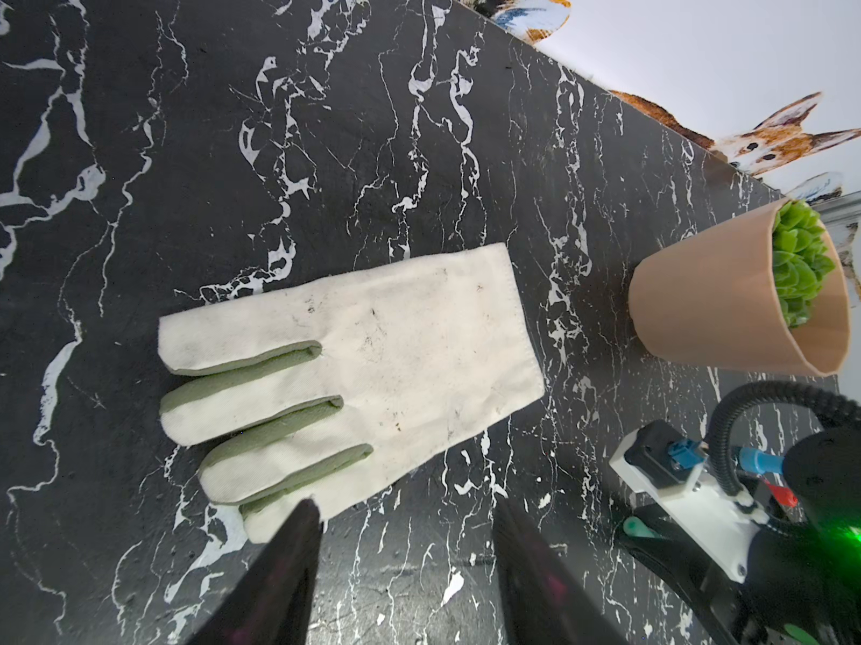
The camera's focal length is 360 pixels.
### Suppose a camera move to centre the potted plant is too large. Which side of centre will the potted plant end up on, right or left?
Left.

### If this photo were rotated 180 degrees, would the potted plant end up right of centre?
No.

### Cutting the photo along a vertical line between the green succulent and the white glove, which half, left or right, would the green succulent end up in?
Right.

### Moving leftward in the image from the green succulent, is the gripper heading toward or away from the white glove?
Toward.

